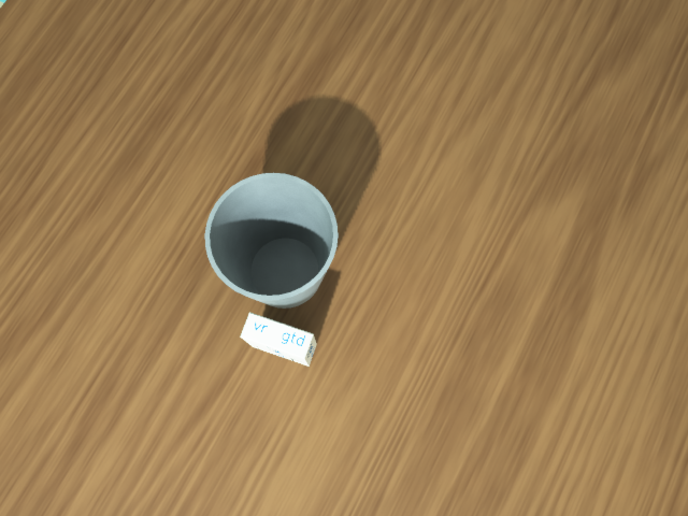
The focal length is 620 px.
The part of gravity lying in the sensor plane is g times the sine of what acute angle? 15°.
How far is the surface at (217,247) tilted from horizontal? 83°.
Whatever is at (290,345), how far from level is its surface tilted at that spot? 1°.
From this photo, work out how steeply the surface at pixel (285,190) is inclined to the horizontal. 83°.
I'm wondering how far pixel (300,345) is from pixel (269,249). 10 centimetres.
